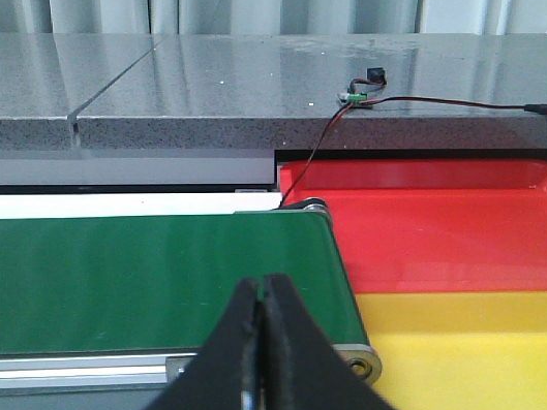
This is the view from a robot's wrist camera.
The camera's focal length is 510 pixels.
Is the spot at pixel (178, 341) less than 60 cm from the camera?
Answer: yes
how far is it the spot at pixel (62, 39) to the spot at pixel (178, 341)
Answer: 899 mm
